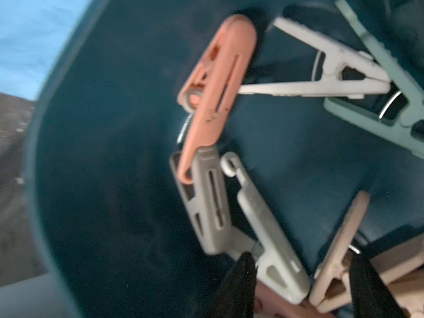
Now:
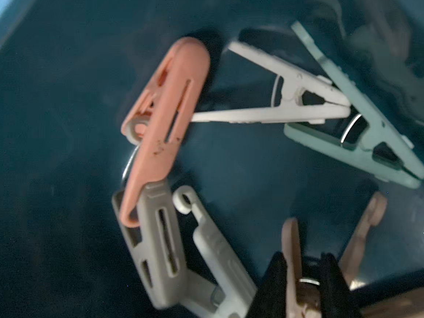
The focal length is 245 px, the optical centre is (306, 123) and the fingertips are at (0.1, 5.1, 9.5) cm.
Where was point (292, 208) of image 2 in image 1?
[329, 177]
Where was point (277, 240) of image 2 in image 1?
[314, 206]
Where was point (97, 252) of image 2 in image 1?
[159, 201]
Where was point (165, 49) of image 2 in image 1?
[217, 25]
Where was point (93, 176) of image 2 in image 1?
[154, 138]
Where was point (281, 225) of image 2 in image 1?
[317, 192]
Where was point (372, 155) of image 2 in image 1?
[410, 131]
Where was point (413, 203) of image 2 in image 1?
out of view
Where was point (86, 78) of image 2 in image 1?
[151, 52]
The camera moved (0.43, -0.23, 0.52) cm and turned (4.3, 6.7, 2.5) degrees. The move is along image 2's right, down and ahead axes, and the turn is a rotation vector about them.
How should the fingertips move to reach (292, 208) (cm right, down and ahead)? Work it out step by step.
Match in image 1: (329, 177)
Lens distortion: small, but non-square pixels can throw off triangulation
Depth ~ 11.4 cm
Right of the camera ~ -0.7 cm
Down from the camera ~ 3.7 cm
From the fingertips = (right, down, depth) - fingertips = (-0.7, 3.7, 11.4) - (0.1, 5.1, 9.5) = (-0.8, -1.4, 1.9) cm
Would the fingertips close on that exact spot? no
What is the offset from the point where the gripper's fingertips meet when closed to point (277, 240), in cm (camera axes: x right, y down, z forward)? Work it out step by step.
Match in image 1: (314, 206)
Lens distortion: small, but non-square pixels can throw off triangulation
Depth ~ 11.6 cm
Right of the camera ~ -1.3 cm
Down from the camera ~ 5.1 cm
From the fingertips = (right, down, depth) - fingertips = (-1.3, 5.1, 11.6) - (0.1, 5.1, 9.5) = (-1.4, 0.0, 2.1) cm
Would the fingertips close on that exact spot? no
